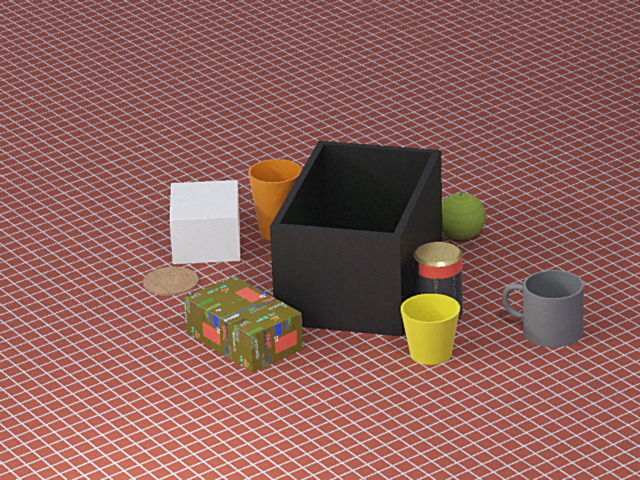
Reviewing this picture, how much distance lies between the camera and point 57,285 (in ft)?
13.516

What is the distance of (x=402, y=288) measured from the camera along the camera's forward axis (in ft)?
12.823

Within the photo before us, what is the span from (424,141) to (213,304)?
75.5 cm

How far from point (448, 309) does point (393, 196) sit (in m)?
0.337

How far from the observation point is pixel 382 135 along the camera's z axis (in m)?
4.559

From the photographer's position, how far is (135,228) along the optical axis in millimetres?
4282

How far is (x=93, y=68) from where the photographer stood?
4859 millimetres

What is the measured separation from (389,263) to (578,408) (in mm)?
368

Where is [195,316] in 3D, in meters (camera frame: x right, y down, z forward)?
(-0.188, 0.116, 3.932)

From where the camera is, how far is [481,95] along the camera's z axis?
4691 millimetres

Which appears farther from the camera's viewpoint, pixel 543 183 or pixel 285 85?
pixel 285 85

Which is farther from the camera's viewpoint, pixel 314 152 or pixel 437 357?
pixel 314 152

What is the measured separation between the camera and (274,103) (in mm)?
4693

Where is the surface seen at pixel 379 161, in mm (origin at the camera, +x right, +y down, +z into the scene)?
(95, -125, 4137)

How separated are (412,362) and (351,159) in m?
0.426

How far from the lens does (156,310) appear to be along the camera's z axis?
4.037 m

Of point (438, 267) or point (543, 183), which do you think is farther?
point (543, 183)
